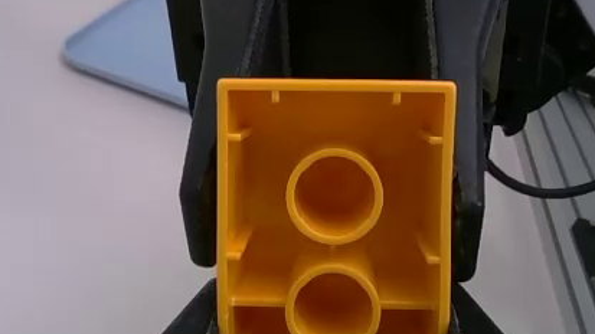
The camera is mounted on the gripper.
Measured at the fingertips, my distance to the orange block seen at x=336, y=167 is 3 cm.
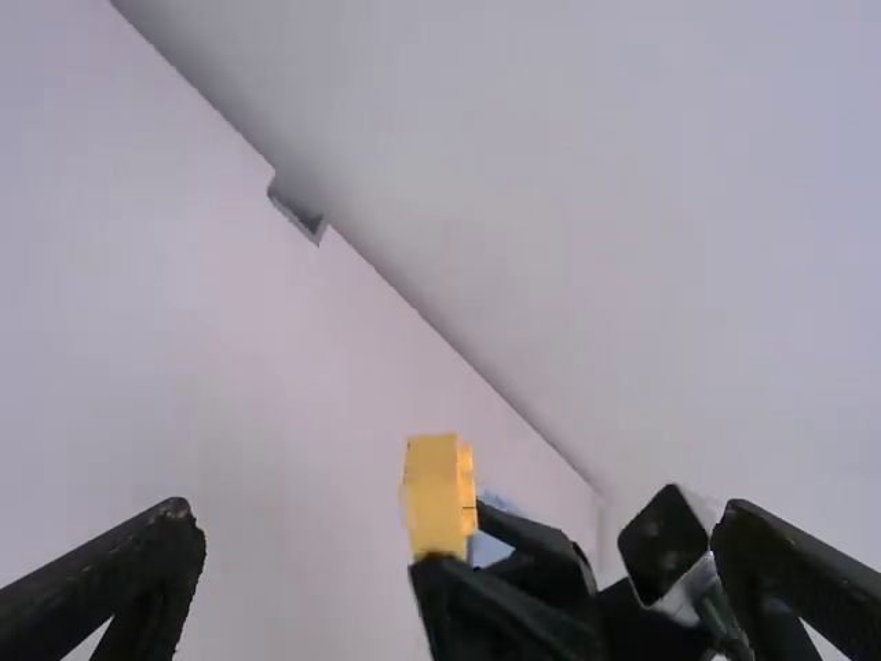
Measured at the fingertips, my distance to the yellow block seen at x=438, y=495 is 9 cm.
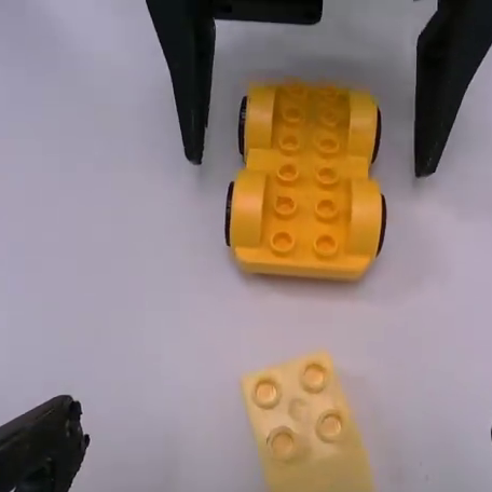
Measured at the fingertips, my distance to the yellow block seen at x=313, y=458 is 4 cm.
